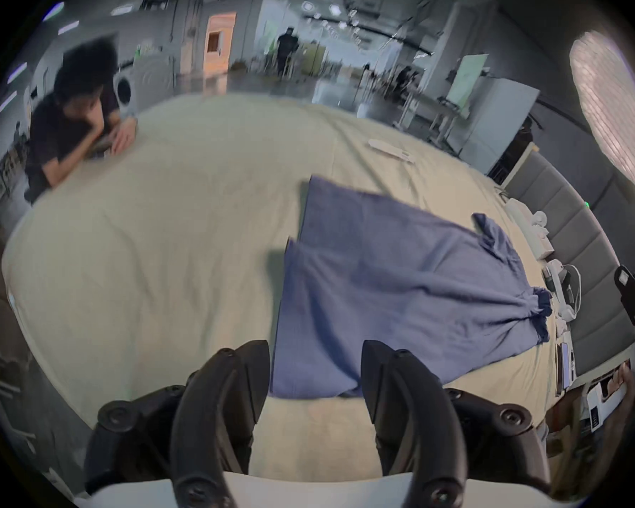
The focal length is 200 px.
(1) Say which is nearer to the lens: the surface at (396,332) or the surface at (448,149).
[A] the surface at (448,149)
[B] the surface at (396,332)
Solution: [B]
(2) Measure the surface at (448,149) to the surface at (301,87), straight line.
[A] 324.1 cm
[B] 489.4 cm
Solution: [A]
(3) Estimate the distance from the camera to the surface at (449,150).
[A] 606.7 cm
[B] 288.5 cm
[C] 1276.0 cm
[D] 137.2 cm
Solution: [B]
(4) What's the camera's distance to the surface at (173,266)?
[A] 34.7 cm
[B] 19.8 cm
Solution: [B]
